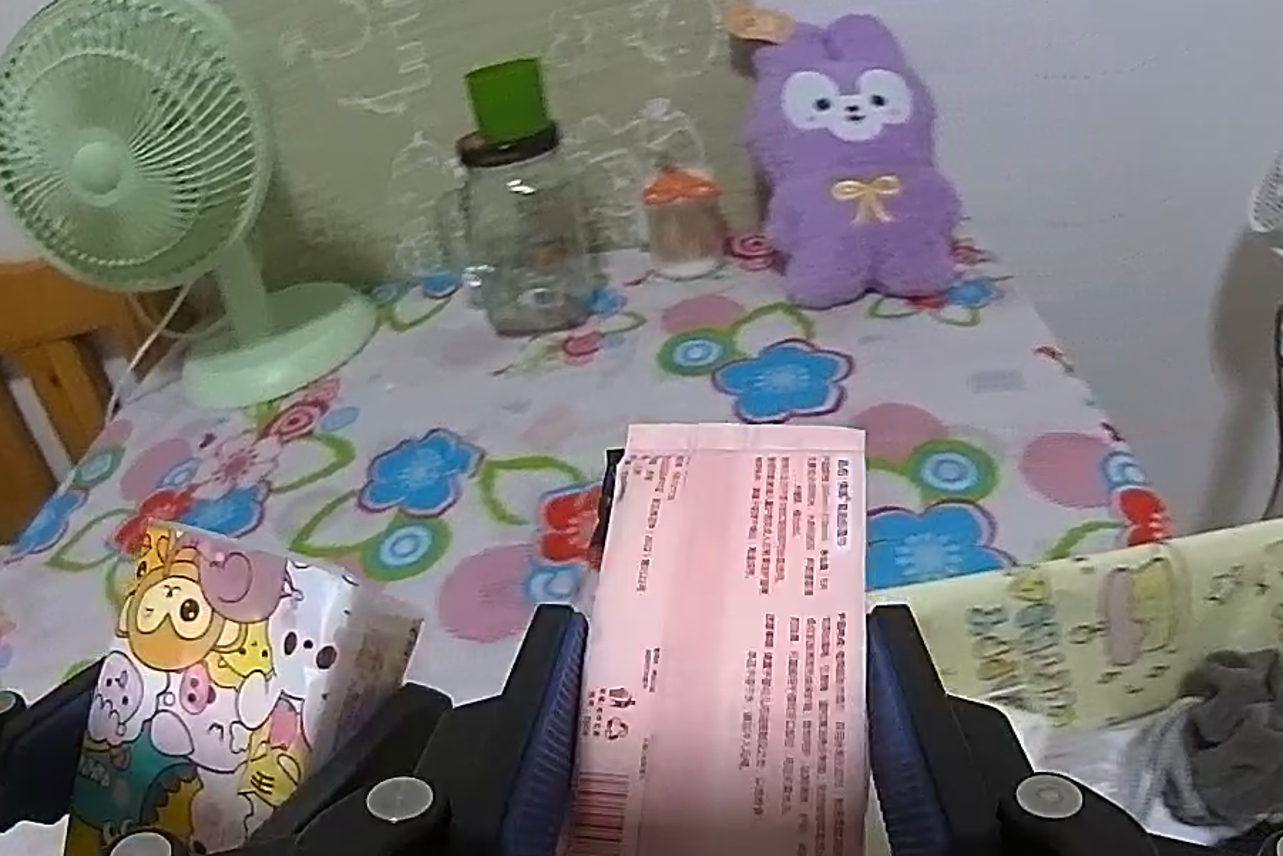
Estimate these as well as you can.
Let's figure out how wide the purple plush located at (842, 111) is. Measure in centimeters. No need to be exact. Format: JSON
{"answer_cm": 12}

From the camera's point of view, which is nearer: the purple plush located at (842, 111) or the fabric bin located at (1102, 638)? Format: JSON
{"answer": "fabric bin"}

